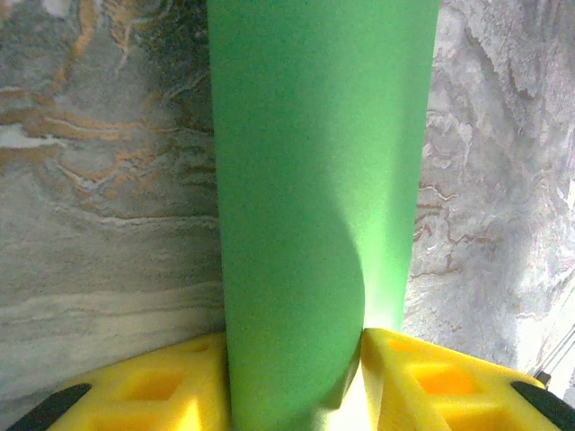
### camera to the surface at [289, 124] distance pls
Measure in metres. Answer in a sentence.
The camera is separated from the surface at [289, 124] by 0.058 metres.

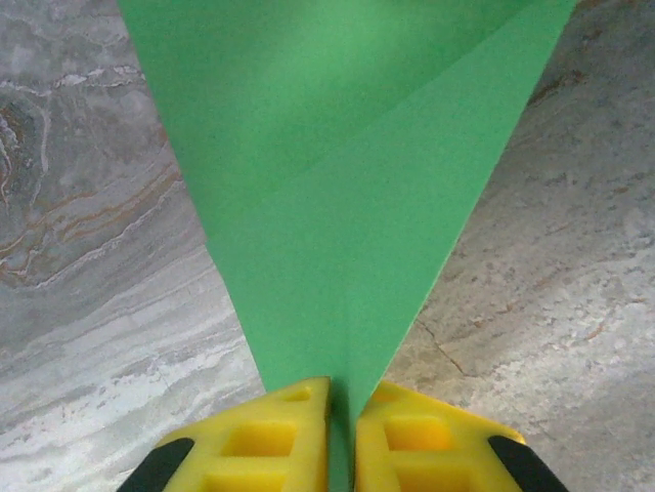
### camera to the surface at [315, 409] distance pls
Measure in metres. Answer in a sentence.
The camera is separated from the surface at [315, 409] by 0.073 metres.

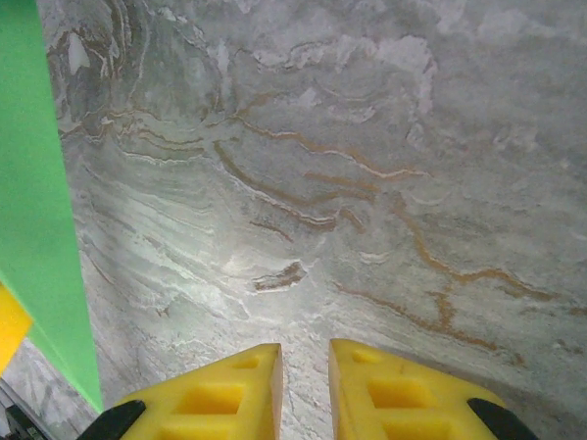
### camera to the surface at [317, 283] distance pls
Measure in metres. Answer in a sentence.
The camera is separated from the surface at [317, 283] by 0.113 metres.

